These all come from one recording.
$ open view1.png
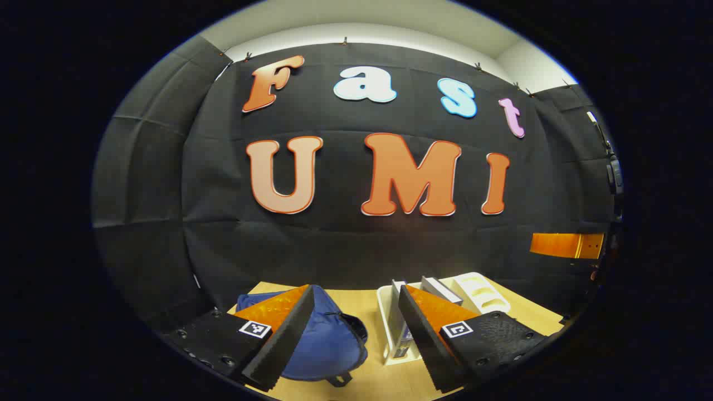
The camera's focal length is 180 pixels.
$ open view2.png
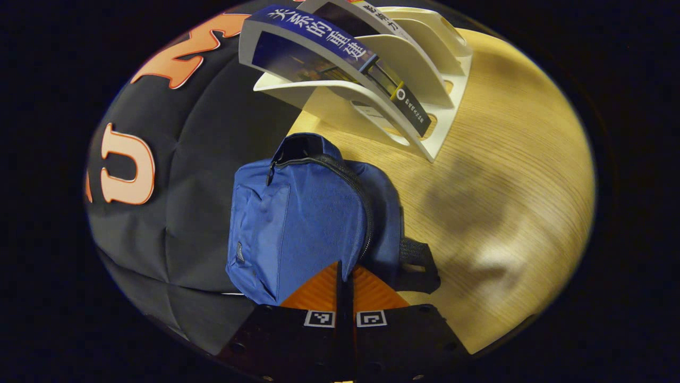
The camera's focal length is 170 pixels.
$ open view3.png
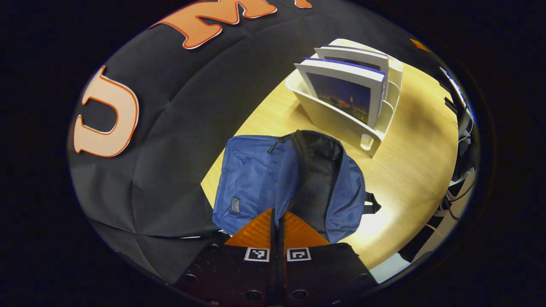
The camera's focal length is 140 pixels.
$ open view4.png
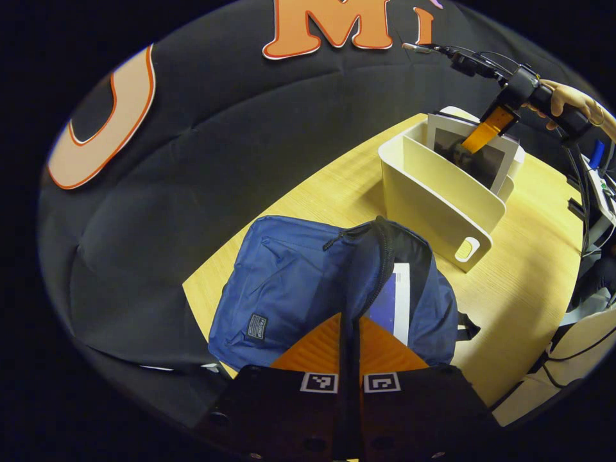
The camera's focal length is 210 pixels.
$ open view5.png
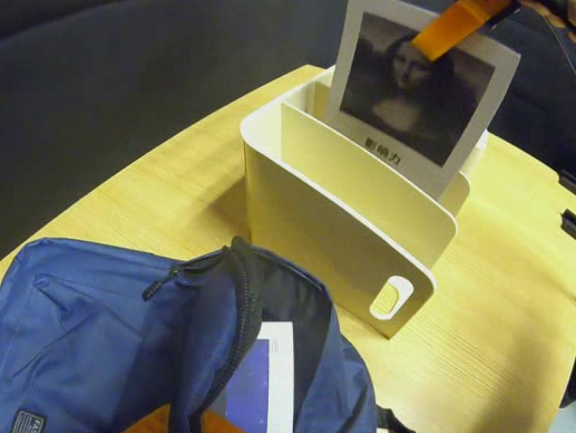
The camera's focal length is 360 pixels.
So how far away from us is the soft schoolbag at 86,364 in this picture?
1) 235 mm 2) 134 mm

1) 235 mm

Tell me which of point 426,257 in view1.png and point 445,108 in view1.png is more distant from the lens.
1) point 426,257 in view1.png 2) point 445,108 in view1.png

1) point 426,257 in view1.png

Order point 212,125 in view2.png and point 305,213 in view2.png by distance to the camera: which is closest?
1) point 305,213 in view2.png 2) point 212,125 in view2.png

1) point 305,213 in view2.png

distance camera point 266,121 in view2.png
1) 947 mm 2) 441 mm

2) 441 mm

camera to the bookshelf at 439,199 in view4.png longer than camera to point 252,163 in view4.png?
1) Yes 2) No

2) No

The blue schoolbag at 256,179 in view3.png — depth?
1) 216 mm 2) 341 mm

2) 341 mm

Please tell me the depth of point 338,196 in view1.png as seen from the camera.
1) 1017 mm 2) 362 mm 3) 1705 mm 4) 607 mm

4) 607 mm

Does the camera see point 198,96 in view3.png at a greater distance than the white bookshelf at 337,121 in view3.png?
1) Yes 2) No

1) Yes

